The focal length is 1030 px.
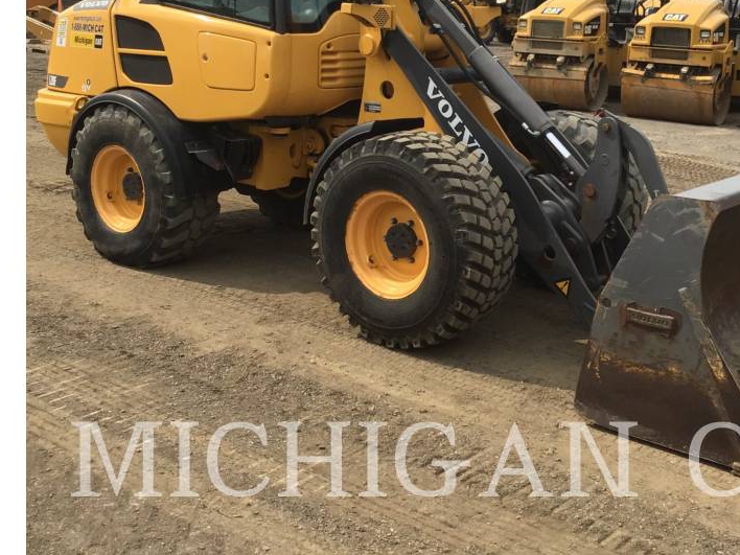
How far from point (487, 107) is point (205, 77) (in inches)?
60.3

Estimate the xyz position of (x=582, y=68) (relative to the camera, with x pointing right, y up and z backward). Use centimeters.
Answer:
(292, 287, -1383)

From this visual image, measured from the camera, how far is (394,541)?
10.8ft

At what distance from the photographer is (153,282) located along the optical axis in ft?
19.2

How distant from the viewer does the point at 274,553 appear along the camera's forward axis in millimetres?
3246

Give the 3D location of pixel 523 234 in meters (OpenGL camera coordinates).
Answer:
(0.69, 0.19, -4.65)

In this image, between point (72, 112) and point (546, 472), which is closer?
point (546, 472)

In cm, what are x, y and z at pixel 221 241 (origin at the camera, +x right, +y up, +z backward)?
(-95, 23, -669)

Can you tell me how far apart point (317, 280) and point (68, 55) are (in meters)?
2.20

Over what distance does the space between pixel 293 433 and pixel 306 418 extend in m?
0.14

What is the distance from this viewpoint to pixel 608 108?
14.6 metres

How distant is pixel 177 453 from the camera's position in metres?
3.90

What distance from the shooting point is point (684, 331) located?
11.9 feet

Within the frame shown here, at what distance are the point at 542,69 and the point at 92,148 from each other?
30.4 ft

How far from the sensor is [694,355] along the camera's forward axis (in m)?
3.61

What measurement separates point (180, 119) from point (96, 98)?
63 centimetres

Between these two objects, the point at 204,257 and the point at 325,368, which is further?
the point at 204,257

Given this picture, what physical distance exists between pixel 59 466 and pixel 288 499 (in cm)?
86

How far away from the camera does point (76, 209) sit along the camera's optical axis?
6.57 metres

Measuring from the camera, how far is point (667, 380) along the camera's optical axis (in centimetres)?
372

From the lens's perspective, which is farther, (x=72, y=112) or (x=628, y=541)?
(x=72, y=112)

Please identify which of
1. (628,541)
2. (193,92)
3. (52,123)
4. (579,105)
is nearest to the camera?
(628,541)

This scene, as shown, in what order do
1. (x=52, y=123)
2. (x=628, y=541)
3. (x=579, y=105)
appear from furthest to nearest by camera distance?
(x=579, y=105) > (x=52, y=123) > (x=628, y=541)
